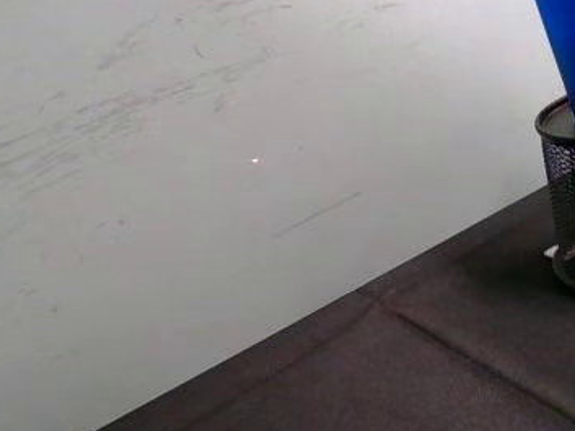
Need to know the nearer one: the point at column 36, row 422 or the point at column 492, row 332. point at column 492, row 332
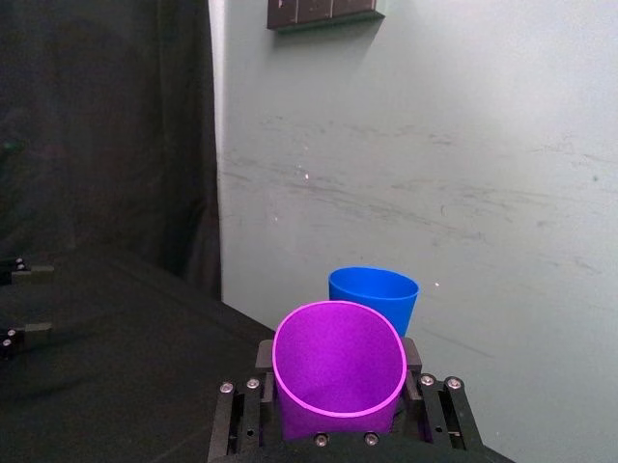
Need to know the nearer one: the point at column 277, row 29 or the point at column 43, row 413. point at column 43, row 413
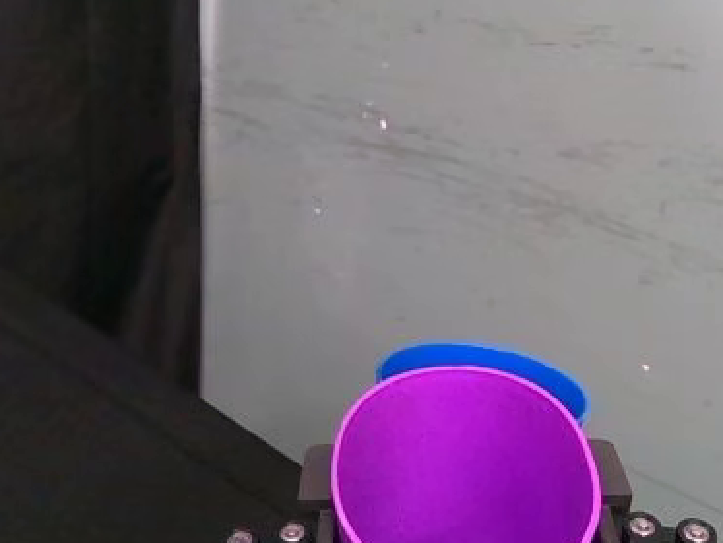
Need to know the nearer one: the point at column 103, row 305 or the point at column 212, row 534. point at column 212, row 534
